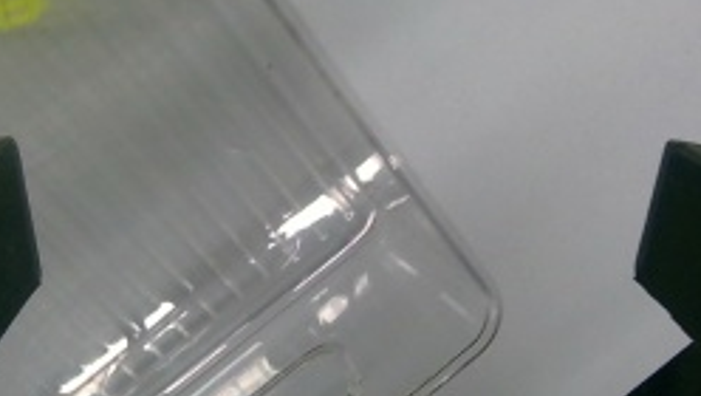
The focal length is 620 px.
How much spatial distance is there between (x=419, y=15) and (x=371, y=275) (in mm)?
83

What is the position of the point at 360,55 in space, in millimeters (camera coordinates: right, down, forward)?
(3, -43, 183)

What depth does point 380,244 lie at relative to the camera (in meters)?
0.200

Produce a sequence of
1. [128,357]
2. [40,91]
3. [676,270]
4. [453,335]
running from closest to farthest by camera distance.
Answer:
[676,270]
[40,91]
[128,357]
[453,335]

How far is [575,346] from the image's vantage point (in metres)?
0.230

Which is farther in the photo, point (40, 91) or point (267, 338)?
point (267, 338)

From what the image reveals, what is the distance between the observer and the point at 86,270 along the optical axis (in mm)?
177

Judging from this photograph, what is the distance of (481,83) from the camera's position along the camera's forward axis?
0.643 ft

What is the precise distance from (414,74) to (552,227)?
0.243 feet

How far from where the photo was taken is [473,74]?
19.5 centimetres

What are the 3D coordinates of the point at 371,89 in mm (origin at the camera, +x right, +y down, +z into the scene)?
(6, -33, 187)

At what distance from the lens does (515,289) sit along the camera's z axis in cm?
21.8

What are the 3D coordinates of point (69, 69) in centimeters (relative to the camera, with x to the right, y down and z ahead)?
(-7.7, -3.5, 16.3)

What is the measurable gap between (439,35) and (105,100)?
100 mm

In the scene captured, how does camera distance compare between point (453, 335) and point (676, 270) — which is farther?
point (453, 335)

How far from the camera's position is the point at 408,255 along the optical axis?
8.02 inches

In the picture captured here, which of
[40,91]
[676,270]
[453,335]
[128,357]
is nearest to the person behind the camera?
[676,270]

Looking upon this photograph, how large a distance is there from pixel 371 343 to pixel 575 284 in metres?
0.077

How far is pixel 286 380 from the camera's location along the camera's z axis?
0.665 ft

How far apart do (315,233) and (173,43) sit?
0.071 meters

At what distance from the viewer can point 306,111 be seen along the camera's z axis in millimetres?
183

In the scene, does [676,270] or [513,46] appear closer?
[676,270]
